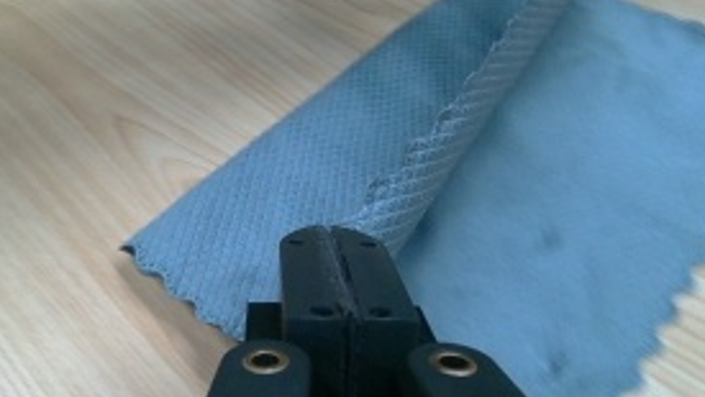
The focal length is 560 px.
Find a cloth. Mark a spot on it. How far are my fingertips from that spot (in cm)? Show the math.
Where the fingertips would meet: at (325, 288), depth ~ 11.2 cm
Cloth: at (529, 142), depth ~ 20.3 cm
Forward = object depth - fingertip depth = 20.3 - 11.2 = 9.1 cm
Right of the fingertips ~ 8.2 cm
Down from the fingertips ~ -4.8 cm
Total distance = sqrt(forward**2 + right**2 + down**2) = sqrt(9.1**2 + 8.2**2 + (-4.8)**2) = 13.2 cm
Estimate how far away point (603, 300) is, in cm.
16.1
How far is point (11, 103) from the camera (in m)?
0.222
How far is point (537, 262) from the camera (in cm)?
17.0
